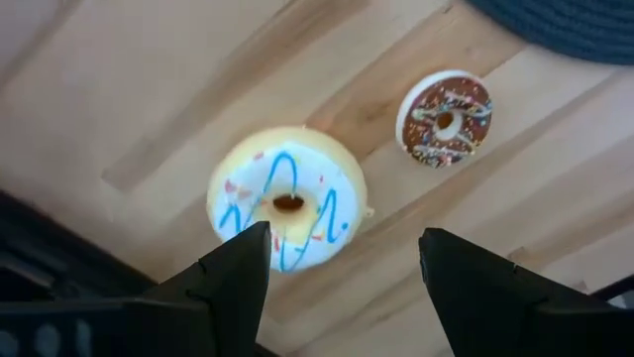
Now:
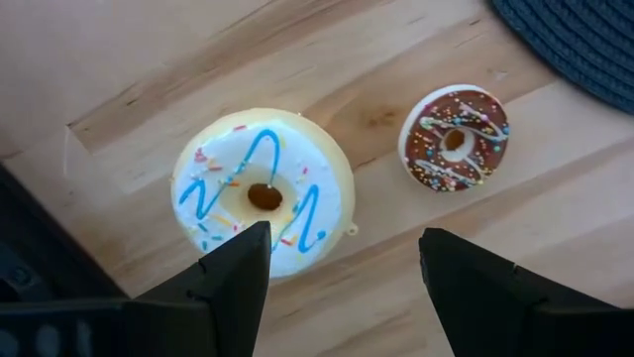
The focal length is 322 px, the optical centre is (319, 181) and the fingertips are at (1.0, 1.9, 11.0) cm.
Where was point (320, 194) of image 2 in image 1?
[338, 194]
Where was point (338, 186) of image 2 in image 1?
[352, 186]
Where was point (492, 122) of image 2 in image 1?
[476, 102]
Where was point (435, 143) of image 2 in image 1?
[428, 129]
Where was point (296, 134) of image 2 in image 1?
[308, 150]
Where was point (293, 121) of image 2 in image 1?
[302, 138]
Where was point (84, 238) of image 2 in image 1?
[140, 265]
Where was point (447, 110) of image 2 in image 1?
[434, 100]
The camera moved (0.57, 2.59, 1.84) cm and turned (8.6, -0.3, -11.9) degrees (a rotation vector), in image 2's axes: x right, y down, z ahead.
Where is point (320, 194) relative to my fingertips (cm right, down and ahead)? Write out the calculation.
Same point in image 1: (338, 194)
Lens distortion: small
Without the rotation = (338, 194) rotated by (-8.6, 0.3, 11.9) degrees = (332, 247)
Parallax in y = 247 - 194 = 53 px
Pixels from centre = 247 - 181 = 66 px
Depth = (focal length * move down - pixels from centre * move ahead) / parallax = (322 * 2.59 - 66 * 1.84) / 53 = (833.98 - 121.44) / 53 = 712.54 / 53 = 13.4 cm
Right of the camera = (x - centre x) * depth / focal length = (320 - 319) * 13.4 / 322 = 0.0 cm
Down from the camera = (y - centre y) * depth / focal length = (194 - 181) * 13.4 / 322 = 0.5 cm
Offset = (right, down, depth) - fingertips = (0.0, 0.5, 13.4) - (1.0, 1.9, 11.0) = (-1.0, -1.4, 2.4) cm
If I closed now, would that point be between the fingertips? no
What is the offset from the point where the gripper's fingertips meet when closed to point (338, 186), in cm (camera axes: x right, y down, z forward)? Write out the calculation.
Same point in image 1: (352, 186)
Lens distortion: small
Without the rotation = (352, 186) rotated by (-8.6, 0.3, 11.9) degrees = (347, 242)
Parallax in y = 242 - 186 = 56 px
Pixels from centre = 242 - 181 = 61 px
Depth = (focal length * move down - pixels from centre * move ahead) / parallax = (322 * 2.59 - 61 * 1.84) / 56 = (833.98 - 112.24) / 56 = 721.74 / 56 = 12.9 cm
Right of the camera = (x - centre x) * depth / focal length = (338 - 319) * 12.9 / 322 = 0.8 cm
Down from the camera = (y - centre y) * depth / focal length = (186 - 181) * 12.9 / 322 = 0.2 cm
Offset = (right, down, depth) - fingertips = (0.8, 0.2, 12.9) - (1.0, 1.9, 11.0) = (-0.2, -1.7, 1.9) cm
If I closed now, would that point be between the fingertips? no
